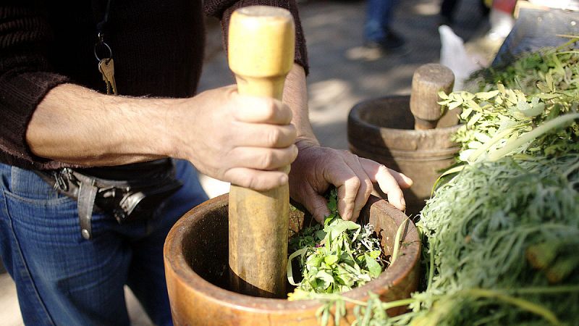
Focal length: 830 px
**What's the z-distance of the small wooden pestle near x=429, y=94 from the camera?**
177.1 cm

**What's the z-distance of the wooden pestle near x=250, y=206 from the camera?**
132.2 cm

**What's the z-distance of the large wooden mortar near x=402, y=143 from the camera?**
182.0 cm

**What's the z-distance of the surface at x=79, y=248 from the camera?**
172.3 cm

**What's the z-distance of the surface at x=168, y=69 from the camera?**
179.3 cm

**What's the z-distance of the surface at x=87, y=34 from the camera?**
163.6 cm

